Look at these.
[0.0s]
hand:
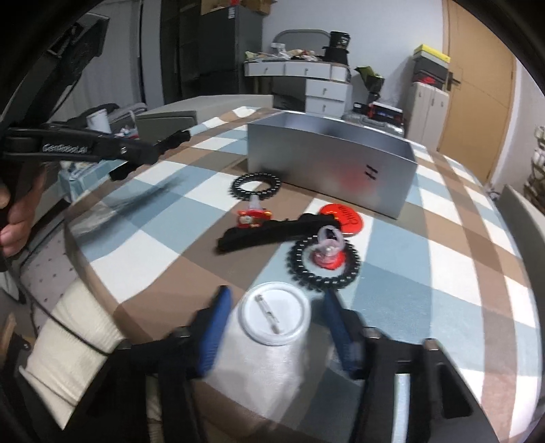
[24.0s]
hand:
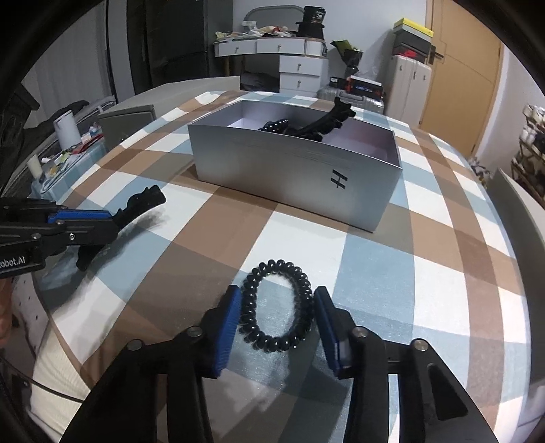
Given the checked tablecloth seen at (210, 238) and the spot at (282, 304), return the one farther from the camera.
The farther one is the checked tablecloth seen at (210, 238).

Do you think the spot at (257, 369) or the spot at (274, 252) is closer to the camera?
The spot at (257, 369).

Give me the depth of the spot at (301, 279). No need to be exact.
Looks like 131 mm.

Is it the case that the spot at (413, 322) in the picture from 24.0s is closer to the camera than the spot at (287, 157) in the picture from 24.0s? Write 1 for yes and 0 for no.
1

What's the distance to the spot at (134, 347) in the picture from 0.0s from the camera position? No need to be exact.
It's about 62 mm away.

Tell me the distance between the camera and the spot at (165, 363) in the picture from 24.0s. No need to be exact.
About 61 mm.

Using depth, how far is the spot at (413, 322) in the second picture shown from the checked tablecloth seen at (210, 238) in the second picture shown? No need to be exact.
I'd say 161 mm.

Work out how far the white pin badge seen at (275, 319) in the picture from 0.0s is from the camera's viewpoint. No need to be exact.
The depth is 115 mm.

